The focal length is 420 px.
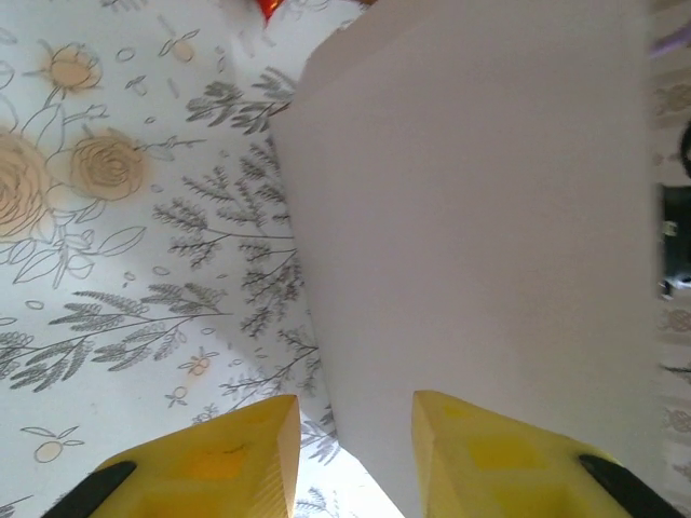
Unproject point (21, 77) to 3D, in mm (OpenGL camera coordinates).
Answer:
(-122, 68, -155)

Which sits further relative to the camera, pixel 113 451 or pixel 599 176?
pixel 113 451

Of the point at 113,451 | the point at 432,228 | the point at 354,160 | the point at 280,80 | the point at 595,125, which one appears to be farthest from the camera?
the point at 280,80

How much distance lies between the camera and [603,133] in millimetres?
83

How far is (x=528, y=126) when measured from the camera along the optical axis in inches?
3.74

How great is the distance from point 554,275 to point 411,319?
6.4 cm

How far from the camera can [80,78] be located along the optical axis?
16.7 centimetres

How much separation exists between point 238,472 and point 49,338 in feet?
0.46

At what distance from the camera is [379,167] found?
146 millimetres

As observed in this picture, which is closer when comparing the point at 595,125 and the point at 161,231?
the point at 595,125

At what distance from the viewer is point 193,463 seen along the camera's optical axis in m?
0.07

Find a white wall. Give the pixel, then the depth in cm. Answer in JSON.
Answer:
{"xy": [485, 237], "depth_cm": 11.6}

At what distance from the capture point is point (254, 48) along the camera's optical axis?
0.22 metres

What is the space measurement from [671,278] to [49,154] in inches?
11.58

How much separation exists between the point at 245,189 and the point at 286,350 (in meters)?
0.09

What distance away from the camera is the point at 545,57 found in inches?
3.41

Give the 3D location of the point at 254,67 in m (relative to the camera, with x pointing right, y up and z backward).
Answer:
(-0.049, 0.100, -0.217)

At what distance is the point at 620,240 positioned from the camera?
3.39 inches
